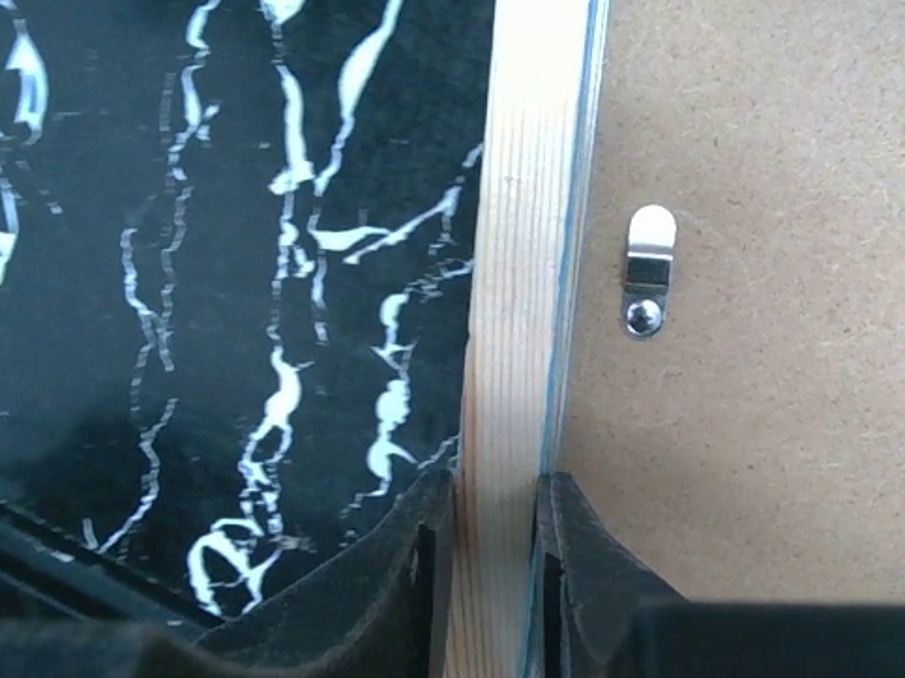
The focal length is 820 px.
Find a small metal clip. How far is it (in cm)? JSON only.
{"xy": [649, 246], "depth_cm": 17.7}
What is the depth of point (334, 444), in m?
0.23
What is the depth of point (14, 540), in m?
0.27
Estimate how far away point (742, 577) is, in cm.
19.4
